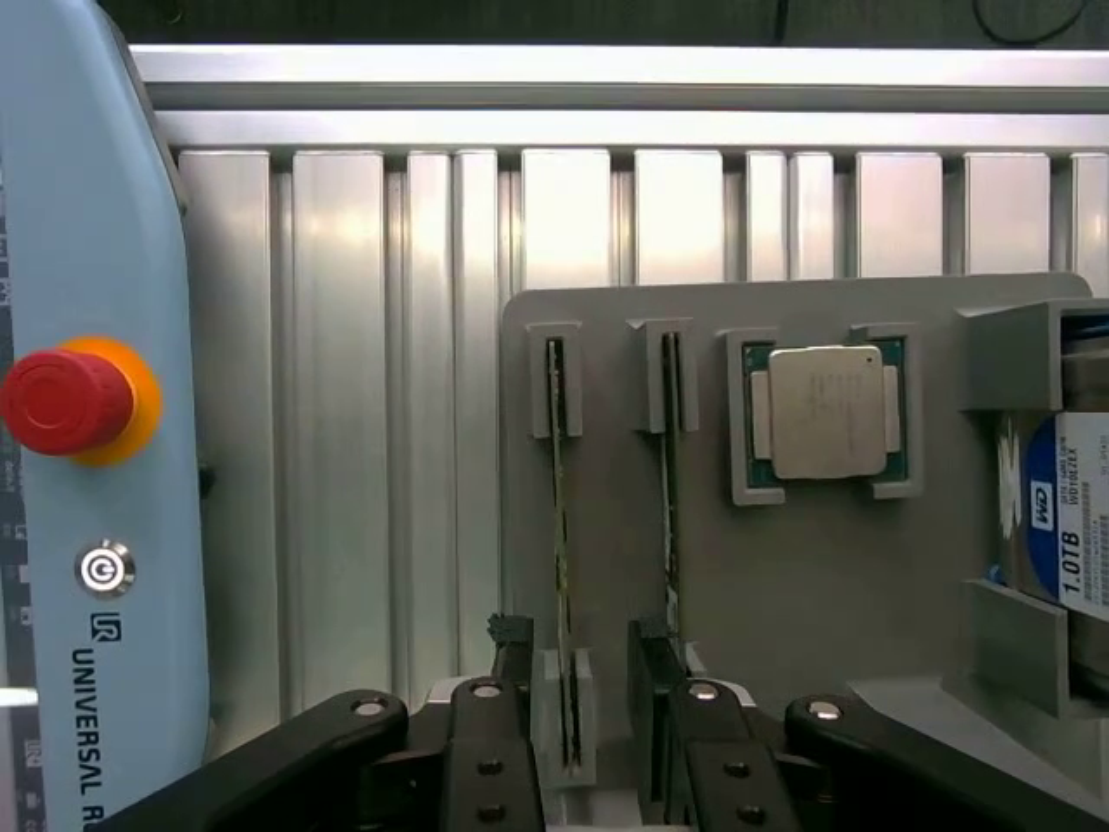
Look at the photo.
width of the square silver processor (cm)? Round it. Probably around 4 cm.
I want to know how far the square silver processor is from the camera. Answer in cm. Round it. I'd say 22 cm.
